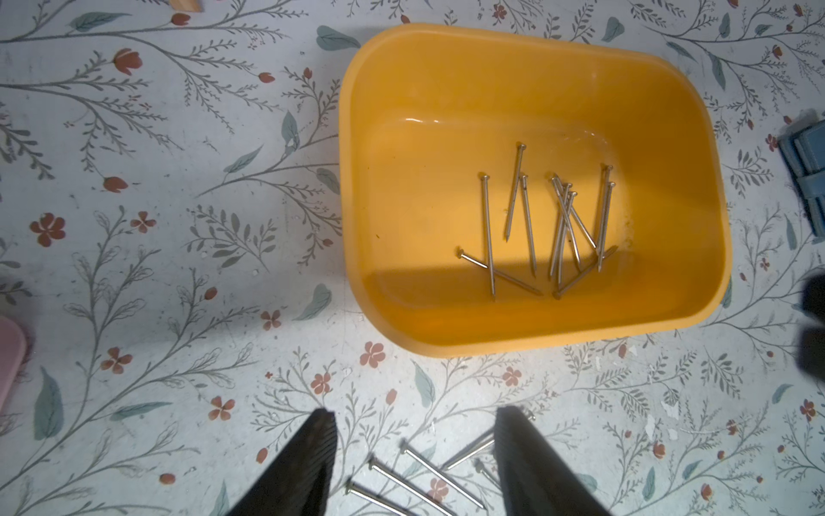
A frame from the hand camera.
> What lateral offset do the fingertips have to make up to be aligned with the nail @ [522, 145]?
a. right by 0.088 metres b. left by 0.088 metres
a
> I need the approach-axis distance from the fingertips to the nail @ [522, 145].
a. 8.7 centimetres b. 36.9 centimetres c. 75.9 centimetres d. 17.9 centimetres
d
